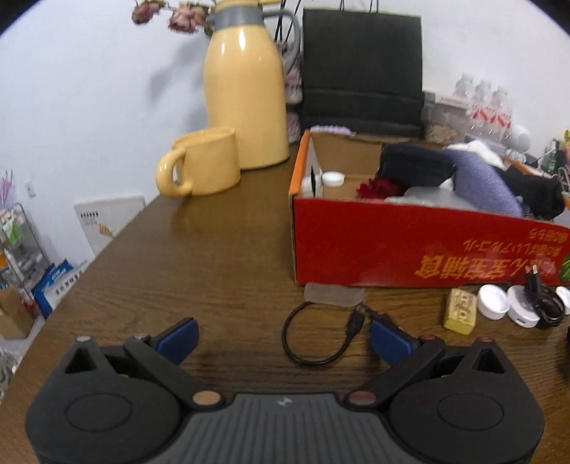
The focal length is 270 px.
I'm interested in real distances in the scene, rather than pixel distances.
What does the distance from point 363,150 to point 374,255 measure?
227mm

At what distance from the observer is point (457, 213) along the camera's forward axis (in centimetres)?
13.8

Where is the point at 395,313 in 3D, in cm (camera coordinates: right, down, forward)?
(7.5, 3.9, 16.9)

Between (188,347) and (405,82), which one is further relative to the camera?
(405,82)

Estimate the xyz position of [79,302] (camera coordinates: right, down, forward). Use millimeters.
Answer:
(-193, 41, 190)

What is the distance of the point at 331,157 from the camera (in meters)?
0.35

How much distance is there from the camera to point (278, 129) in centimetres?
41.1

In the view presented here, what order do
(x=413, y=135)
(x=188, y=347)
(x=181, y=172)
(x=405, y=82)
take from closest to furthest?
1. (x=188, y=347)
2. (x=181, y=172)
3. (x=405, y=82)
4. (x=413, y=135)

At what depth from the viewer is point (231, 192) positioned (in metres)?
0.35

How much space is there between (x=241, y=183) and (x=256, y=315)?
0.25 meters

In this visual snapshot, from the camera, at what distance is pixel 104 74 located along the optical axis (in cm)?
54.3

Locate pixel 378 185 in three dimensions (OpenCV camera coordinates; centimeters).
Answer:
(9.8, -7.6, 25.9)

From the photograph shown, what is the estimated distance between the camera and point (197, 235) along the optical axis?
0.27 m

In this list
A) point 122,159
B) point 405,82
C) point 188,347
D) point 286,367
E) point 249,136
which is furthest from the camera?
point 122,159

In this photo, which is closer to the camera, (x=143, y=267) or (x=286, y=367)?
(x=286, y=367)

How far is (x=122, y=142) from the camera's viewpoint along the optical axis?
0.69m

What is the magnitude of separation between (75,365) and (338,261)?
15.8cm

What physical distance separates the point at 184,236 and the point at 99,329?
5.29 inches

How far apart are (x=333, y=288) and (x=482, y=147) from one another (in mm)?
273

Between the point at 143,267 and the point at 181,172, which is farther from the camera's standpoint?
the point at 181,172

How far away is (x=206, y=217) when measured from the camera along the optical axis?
0.974ft

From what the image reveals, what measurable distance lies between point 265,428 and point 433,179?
0.800ft

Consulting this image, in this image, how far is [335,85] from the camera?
0.46m
